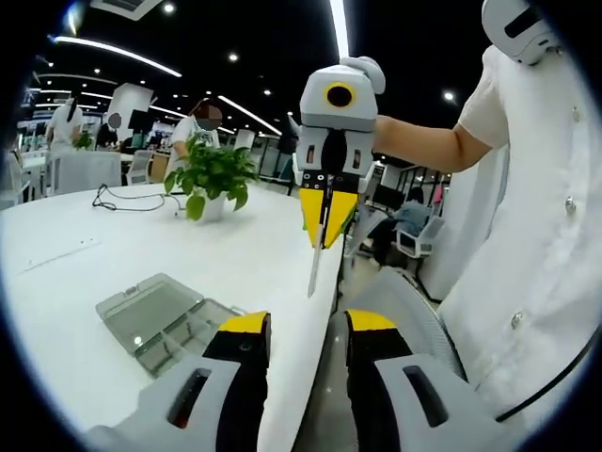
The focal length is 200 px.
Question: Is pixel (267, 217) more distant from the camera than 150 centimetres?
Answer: No.

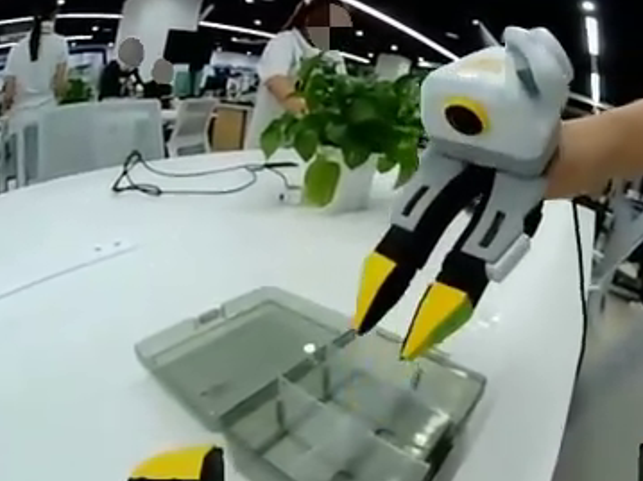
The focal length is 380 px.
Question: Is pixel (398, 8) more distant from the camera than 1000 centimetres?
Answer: No.

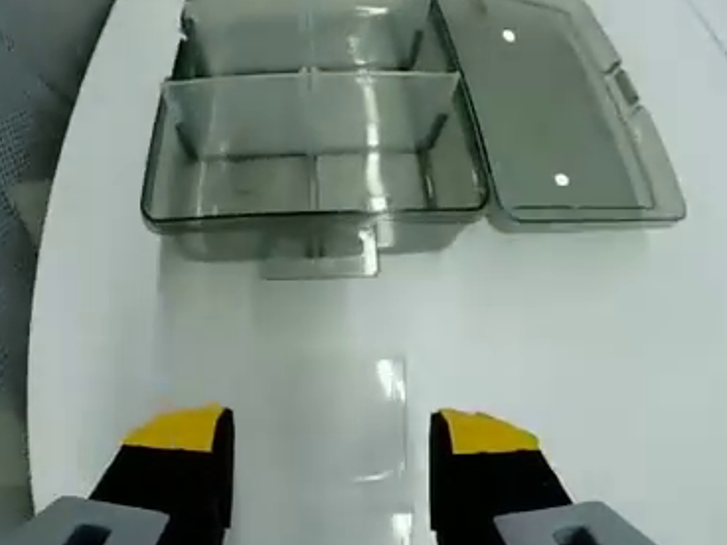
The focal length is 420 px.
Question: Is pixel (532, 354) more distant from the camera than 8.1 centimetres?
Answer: Yes.

